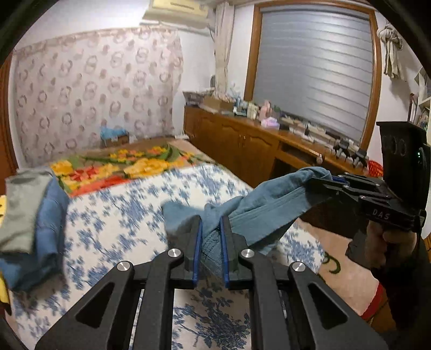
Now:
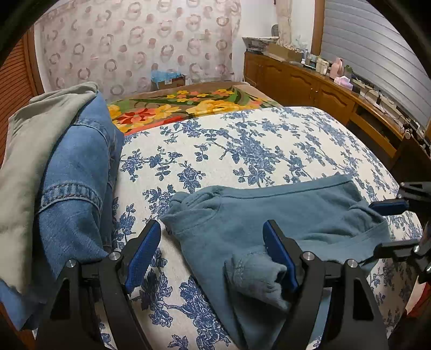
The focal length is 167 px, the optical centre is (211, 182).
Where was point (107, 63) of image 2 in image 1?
[64, 116]
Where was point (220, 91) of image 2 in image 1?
[154, 150]
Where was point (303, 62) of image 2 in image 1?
[235, 111]
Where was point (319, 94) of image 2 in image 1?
[247, 139]
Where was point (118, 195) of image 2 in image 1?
[66, 233]
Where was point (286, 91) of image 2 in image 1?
[218, 141]
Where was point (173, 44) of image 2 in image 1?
[120, 100]
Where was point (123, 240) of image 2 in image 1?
[67, 253]
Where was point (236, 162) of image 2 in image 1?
[122, 216]
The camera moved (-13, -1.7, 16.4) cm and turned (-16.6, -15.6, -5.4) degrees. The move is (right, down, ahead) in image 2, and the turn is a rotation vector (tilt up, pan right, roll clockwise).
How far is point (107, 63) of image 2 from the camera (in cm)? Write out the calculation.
Match in image 1: (64, 116)
Lens distortion: too large to triangulate
Estimated depth ≈ 111.5 cm
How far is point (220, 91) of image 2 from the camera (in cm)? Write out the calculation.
Match in image 1: (154, 150)
Lens distortion: too large to triangulate
Estimated depth ≈ 104.6 cm
